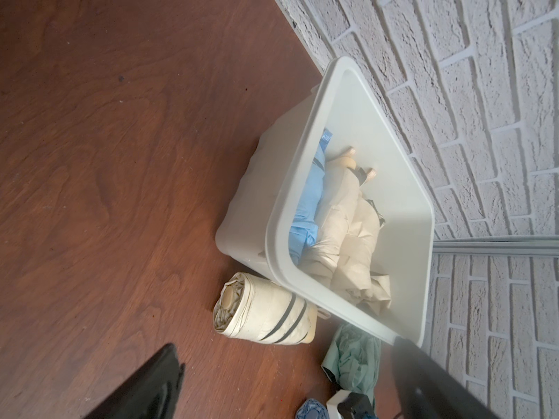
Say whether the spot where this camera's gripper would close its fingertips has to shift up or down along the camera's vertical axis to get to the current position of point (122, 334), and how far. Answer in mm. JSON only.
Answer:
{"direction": "down", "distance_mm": 54}

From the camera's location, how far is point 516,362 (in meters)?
0.558

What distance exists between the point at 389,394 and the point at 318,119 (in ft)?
1.986

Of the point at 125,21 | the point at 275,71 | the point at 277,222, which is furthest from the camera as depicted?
the point at 275,71

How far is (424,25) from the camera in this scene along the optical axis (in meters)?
0.367

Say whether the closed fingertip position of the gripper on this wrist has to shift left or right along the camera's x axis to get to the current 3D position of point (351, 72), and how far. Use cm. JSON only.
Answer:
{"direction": "right", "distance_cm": 6.8}

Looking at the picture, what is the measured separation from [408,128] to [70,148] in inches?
22.56

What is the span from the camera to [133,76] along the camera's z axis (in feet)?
0.798

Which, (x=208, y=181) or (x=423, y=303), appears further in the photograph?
(x=423, y=303)

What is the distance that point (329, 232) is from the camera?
275 mm

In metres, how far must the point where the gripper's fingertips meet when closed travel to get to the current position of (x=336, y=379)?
0.348

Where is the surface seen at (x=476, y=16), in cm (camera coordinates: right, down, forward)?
(28.8, -26.4, 33.7)

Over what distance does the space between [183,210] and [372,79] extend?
0.427 metres

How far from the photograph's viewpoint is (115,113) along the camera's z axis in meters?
0.230

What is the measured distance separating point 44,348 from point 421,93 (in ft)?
2.010

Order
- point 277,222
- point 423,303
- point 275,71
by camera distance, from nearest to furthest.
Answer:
point 277,222 → point 423,303 → point 275,71

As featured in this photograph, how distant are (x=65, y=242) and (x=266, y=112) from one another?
0.269 metres

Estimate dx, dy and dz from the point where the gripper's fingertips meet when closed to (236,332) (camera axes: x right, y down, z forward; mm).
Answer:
(-48, 66, 148)

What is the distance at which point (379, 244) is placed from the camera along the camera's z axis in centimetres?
40.6

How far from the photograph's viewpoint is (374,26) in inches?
15.48

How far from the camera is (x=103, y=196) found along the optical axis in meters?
0.218

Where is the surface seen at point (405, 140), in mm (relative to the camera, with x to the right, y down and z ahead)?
(299, -152, 547)

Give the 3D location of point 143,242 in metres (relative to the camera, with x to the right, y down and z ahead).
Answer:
(-0.132, 0.030, 0.234)

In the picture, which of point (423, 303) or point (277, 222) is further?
point (423, 303)

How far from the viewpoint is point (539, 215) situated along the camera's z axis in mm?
576

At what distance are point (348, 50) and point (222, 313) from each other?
1.521 feet
